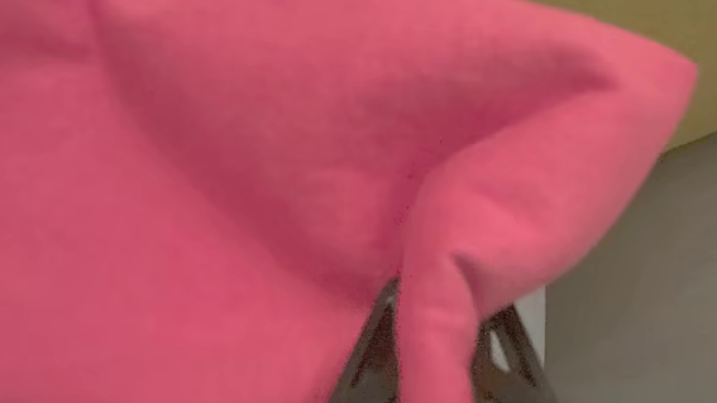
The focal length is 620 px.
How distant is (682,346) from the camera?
1.408ft

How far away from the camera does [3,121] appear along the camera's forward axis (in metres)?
0.135

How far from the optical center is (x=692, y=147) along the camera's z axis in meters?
0.499

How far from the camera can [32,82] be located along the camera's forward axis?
138 millimetres

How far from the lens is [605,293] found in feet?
1.658

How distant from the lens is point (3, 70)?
13.7 cm

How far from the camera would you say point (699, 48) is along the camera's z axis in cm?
40.9
